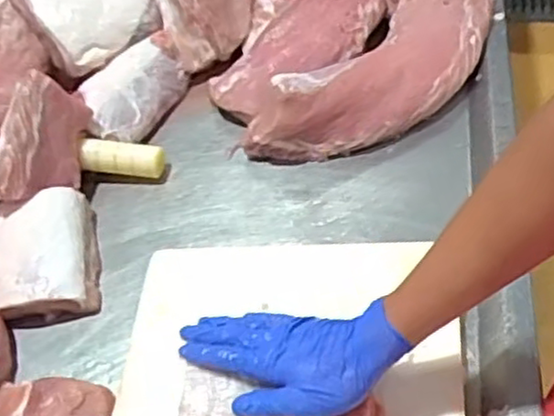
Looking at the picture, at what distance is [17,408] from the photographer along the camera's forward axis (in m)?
0.615

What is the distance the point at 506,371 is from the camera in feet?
1.929

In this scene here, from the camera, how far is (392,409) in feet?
1.869

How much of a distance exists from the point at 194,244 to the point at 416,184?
0.252m

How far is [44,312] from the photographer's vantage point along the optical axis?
72.0 centimetres

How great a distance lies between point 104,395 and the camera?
62.7cm

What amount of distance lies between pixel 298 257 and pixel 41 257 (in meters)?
0.256

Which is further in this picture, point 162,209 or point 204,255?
point 162,209

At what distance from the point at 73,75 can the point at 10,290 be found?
0.314 meters

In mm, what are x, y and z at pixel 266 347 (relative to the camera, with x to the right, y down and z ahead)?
(-8, 110, 553)

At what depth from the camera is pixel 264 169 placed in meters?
0.822

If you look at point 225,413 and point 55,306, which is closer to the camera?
point 225,413

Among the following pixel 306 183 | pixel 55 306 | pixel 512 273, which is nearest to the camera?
pixel 512 273

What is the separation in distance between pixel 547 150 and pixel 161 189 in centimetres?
50.2

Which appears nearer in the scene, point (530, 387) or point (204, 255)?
point (530, 387)

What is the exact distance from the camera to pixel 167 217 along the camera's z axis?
79.8 centimetres

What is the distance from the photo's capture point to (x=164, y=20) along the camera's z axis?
36.19 inches

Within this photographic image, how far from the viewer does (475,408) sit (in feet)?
1.904

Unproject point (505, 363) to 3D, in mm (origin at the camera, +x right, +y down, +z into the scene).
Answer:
(200, 135, 594)

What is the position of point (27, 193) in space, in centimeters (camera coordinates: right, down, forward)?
(-25.9, -1.3, 76.9)

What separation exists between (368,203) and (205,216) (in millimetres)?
180

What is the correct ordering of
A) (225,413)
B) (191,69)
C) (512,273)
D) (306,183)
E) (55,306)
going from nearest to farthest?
(512,273) → (225,413) → (55,306) → (306,183) → (191,69)

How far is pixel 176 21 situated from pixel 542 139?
1.955 ft
